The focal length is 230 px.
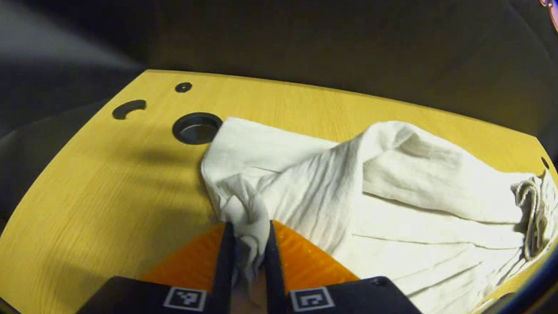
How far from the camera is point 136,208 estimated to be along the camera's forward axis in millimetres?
149

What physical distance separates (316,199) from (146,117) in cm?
20.8

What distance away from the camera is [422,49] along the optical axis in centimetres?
21.9

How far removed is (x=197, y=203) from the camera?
0.165m

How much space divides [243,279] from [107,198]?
132 mm

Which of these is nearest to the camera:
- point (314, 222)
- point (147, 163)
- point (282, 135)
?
point (314, 222)

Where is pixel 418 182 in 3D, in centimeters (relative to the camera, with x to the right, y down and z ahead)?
(11.4, 2.7, 16.1)

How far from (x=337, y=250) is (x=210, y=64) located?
0.968ft

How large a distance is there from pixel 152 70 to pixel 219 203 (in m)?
0.285

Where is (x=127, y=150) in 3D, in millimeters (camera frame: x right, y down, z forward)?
(-145, -4, 187)

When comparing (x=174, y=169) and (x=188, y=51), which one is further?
(x=188, y=51)

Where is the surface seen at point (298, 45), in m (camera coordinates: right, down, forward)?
(0.027, -0.150, 0.244)

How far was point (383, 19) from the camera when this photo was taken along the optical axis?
0.624ft

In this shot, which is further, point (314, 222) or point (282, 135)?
point (282, 135)

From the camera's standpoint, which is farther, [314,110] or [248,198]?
[314,110]

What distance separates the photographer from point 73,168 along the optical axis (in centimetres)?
15.5

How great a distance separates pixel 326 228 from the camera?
13.3cm

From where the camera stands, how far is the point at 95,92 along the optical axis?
27.6cm

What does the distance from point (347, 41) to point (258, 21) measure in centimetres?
10.7

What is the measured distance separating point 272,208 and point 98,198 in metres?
0.143

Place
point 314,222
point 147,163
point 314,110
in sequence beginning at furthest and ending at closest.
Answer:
point 314,110
point 147,163
point 314,222

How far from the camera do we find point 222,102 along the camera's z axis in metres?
0.262

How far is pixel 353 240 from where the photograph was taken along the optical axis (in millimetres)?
156
